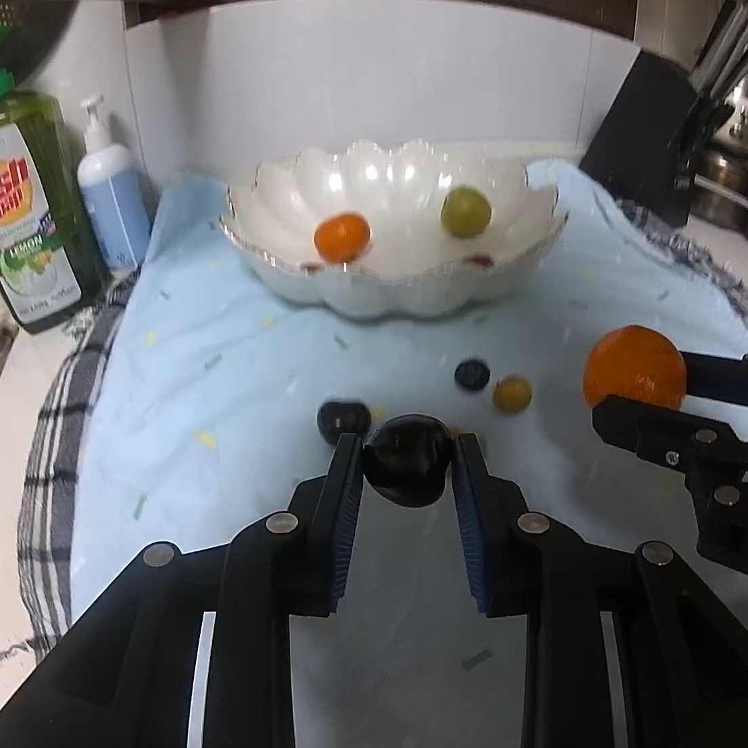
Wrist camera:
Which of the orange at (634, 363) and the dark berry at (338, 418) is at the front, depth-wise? The orange
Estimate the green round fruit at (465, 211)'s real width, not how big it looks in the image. Roughly 0.045 m
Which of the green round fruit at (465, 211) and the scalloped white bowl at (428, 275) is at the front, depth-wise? The scalloped white bowl
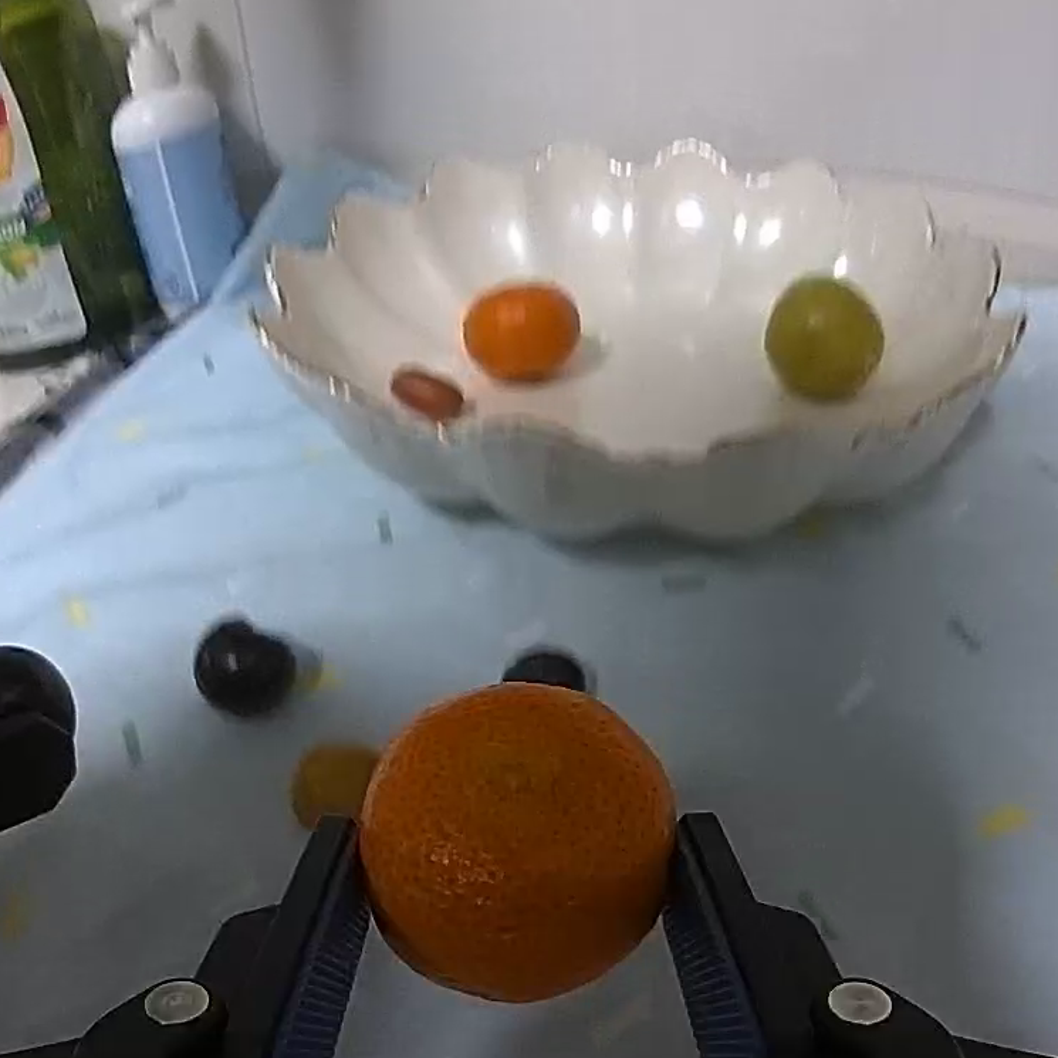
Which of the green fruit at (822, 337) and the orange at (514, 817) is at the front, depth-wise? The orange
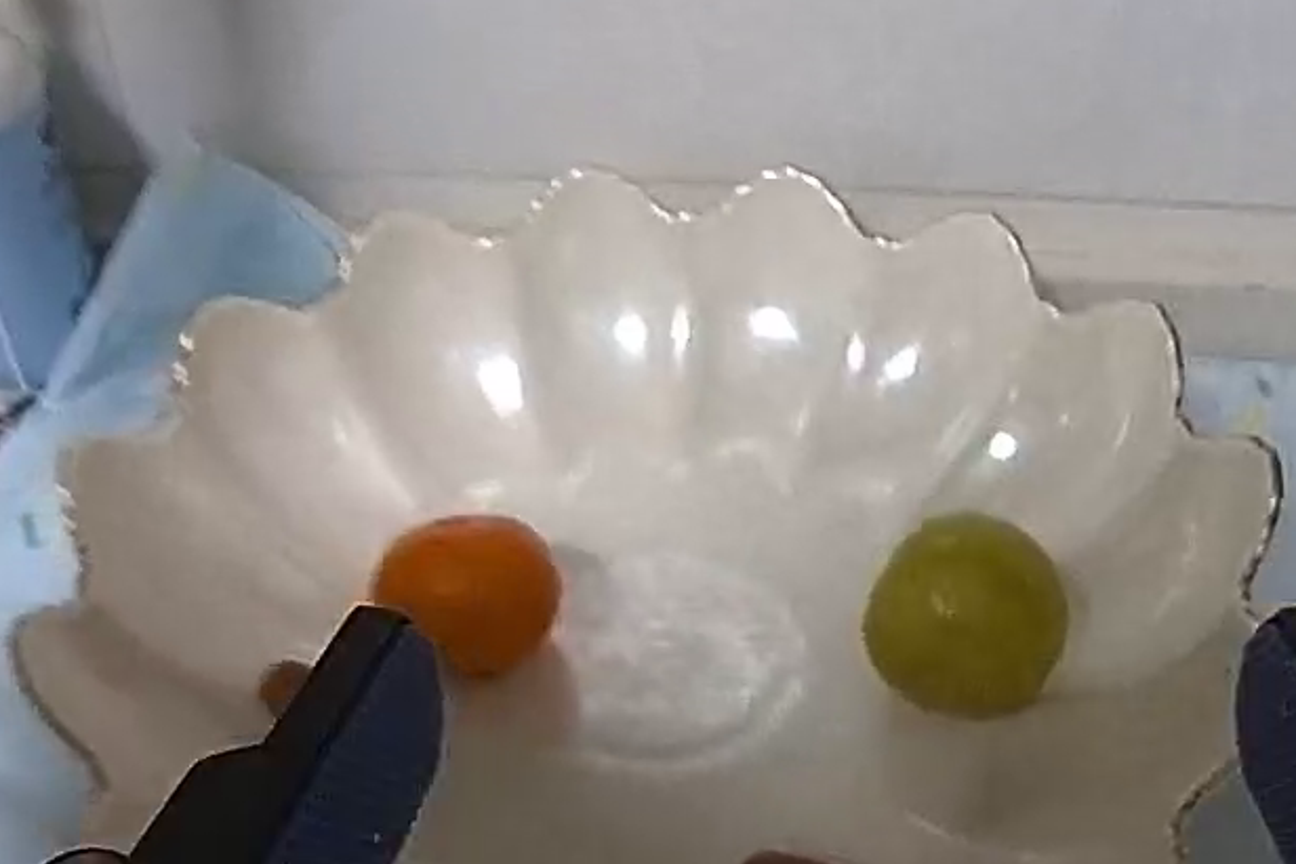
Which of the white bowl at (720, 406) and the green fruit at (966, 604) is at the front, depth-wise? The green fruit
